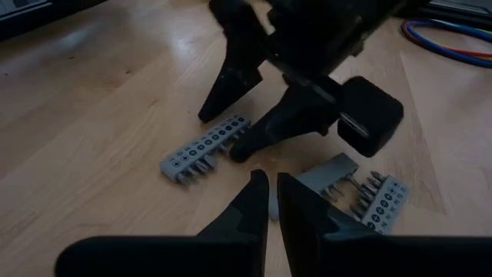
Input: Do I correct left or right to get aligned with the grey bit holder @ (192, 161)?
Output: left
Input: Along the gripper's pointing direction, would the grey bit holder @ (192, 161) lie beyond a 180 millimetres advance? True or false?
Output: false
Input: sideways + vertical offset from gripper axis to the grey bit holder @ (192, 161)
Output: 51 millimetres to the left, 22 millimetres down
